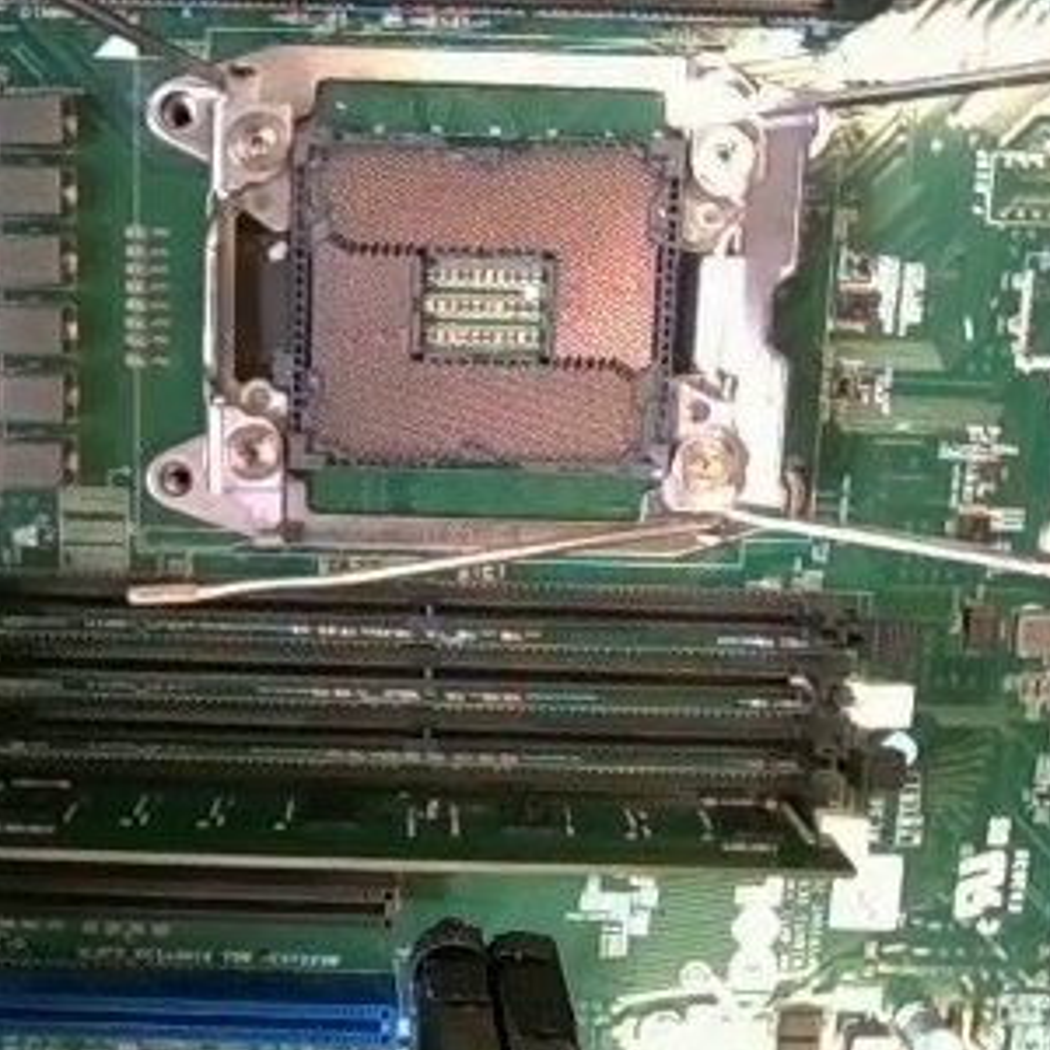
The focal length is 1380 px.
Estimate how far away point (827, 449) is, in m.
0.215
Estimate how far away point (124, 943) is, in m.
0.233
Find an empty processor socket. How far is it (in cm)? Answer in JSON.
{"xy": [491, 306], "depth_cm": 21.1}
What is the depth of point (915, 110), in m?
0.206
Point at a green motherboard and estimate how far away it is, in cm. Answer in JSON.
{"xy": [1020, 869], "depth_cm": 22.8}
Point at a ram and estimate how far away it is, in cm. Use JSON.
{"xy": [390, 824], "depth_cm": 20.9}
